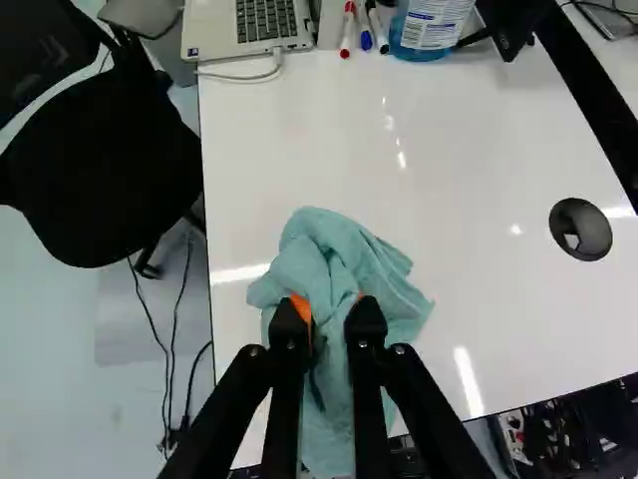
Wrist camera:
Prompt: Can you estimate how far the surface at 358,373 is from the surface at 59,145, in centimetres?
Response: 91.5 cm

Prompt: Can you estimate how far the surface at 191,414 is from the surface at 580,313, in centimetres?
Response: 123.3 cm

Prompt: Can you estimate how far the surface at 281,125 is from the surface at 391,94, in centimetres?
Response: 18.0 cm

Prompt: How much distance separates the camera from the surface at 59,145, in centimetres?
Response: 59.3 cm

